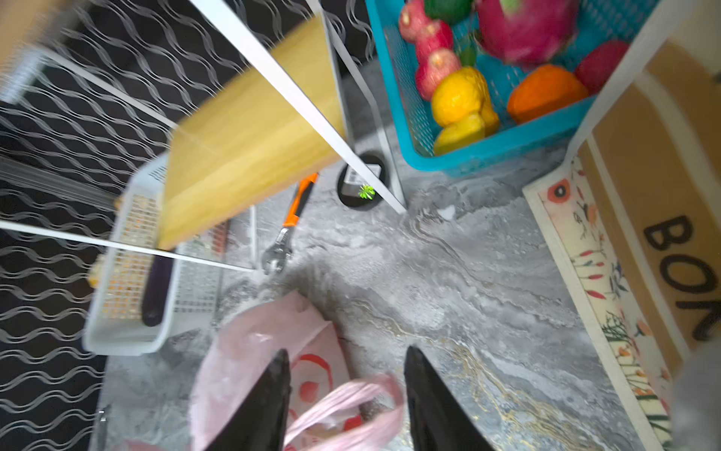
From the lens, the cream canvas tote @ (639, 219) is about fifteen centimetres away.
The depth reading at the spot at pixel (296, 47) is thirty centimetres.
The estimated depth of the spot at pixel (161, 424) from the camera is forty-five centimetres.
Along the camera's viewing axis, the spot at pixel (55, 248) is sixty-three centimetres out.
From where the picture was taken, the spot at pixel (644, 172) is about fourteen centimetres away.
